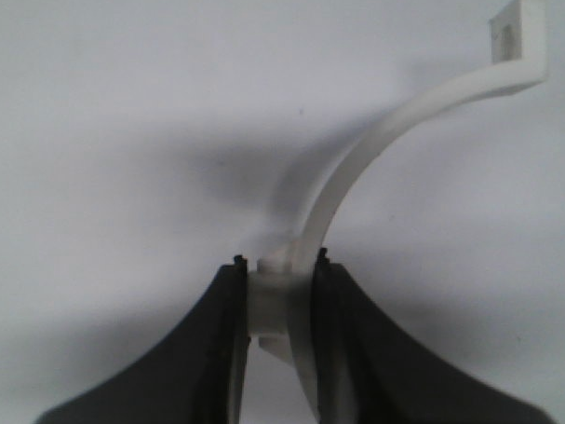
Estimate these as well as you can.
In terms of distance from the camera, by what margin does the point at (253,181) exceed the point at (223,314)?
Answer:
6.8 centimetres.
Can you tell if the point at (259,77) is more than 22 centimetres away from the camera? Write 1 for yes and 0 for no.
Answer:
0
How long would a straight line from the point at (522,394) to the point at (96,172) be?
Answer:
17.9 centimetres.
which is deeper the point at (96,172) or the point at (522,394)
Answer:
The point at (522,394).
